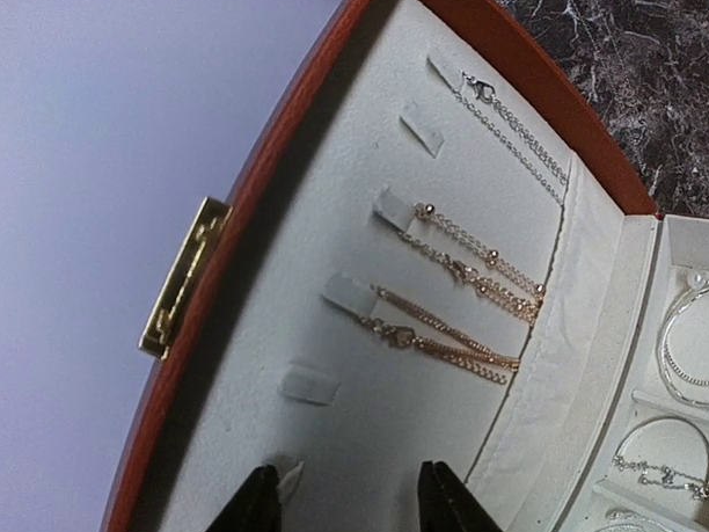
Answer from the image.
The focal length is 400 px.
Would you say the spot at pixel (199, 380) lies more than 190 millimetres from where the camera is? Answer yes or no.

No

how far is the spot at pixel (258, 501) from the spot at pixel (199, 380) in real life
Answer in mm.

34 millimetres

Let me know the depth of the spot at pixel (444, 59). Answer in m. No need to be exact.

0.12 metres

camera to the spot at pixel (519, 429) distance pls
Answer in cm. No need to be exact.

14 centimetres

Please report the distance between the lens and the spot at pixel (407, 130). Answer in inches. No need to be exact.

5 inches

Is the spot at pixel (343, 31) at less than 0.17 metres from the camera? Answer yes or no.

Yes

